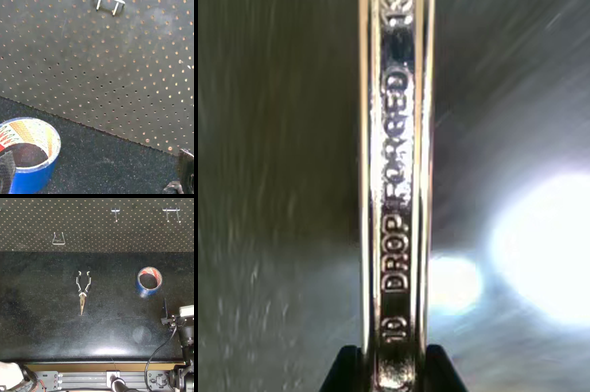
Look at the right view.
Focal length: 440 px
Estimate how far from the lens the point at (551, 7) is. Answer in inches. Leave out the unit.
4.3
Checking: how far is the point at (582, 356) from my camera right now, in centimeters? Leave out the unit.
13.9
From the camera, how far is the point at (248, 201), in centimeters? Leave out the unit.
12.3
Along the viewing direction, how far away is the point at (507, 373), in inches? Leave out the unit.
5.6
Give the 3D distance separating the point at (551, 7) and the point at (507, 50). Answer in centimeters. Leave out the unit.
1.5
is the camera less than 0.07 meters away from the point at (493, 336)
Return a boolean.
false
